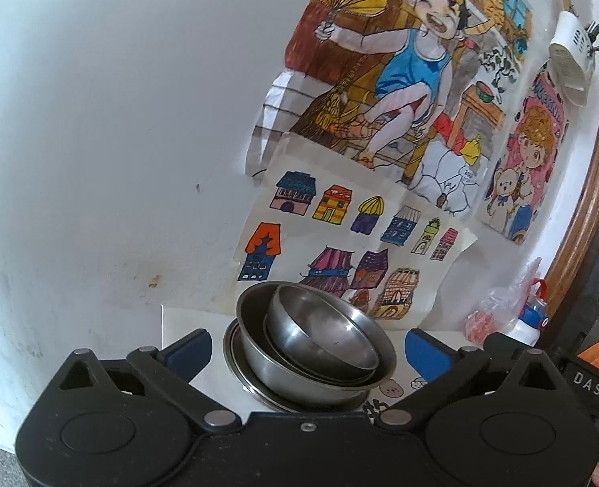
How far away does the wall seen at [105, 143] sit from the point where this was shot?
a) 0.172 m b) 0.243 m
b
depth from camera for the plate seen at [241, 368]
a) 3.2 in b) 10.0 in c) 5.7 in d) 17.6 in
b
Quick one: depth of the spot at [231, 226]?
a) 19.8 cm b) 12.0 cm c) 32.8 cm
c
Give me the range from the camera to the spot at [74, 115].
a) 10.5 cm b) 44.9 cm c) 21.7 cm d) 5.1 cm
c
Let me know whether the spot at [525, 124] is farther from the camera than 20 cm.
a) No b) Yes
b
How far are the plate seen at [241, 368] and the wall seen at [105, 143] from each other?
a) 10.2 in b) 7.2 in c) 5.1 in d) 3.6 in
a
